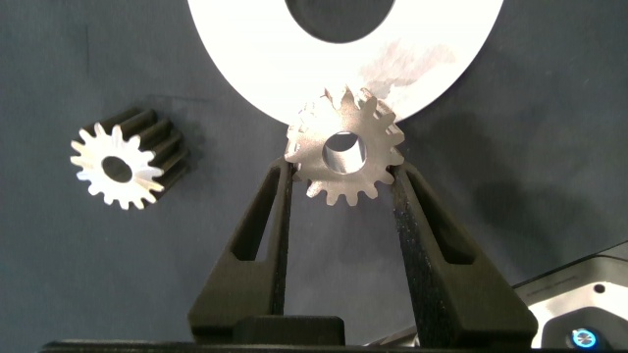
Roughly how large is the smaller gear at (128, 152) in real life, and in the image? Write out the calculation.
Real span ≈ 4.7 cm
Opposite edges: (114, 116), (147, 201)
Span in the image = √((147 - 114)² + (201 - 116)²) = 91 px
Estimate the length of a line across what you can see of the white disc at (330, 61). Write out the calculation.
Real span ≈ 12.1 cm
Opposite edges: (214, 61), (471, 61)
Span in the image = 471 - 214 = 257 px
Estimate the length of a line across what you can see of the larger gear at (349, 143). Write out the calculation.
Real span ≈ 3.7 cm
Opposite edges: (309, 179), (389, 109)
Span in the image = √((389 - 309)² + (179 - 109)²) = 106 px
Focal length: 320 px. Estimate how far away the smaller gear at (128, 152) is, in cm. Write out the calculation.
Distance = focal length · real span / span in the image = 320 · 4.7 / 91 = 16.5 cm
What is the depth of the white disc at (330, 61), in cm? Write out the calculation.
Distance = focal length · real span / span in the image = 320 · 12.1 / 257 = 15.1 cm
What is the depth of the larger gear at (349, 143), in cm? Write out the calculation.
Distance = focal length · real span / span in the image = 320 · 3.7 / 106 = 11.2 cm
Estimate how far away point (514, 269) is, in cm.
20.6
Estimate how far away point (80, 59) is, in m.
0.167
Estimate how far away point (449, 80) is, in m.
0.149
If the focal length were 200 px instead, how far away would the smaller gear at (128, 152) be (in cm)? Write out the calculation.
Distance = focal length · real span / span in the image = 200 · 4.7 / 91 = 10.3 cm
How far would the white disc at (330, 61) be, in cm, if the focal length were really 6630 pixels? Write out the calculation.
Distance = focal length · real span / span in the image = 6630 · 12.1 / 257 = 312.2 cm
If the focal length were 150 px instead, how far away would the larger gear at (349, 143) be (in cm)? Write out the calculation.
Distance = focal length · real span / span in the image = 150 · 3.7 / 106 = 5.2 cm
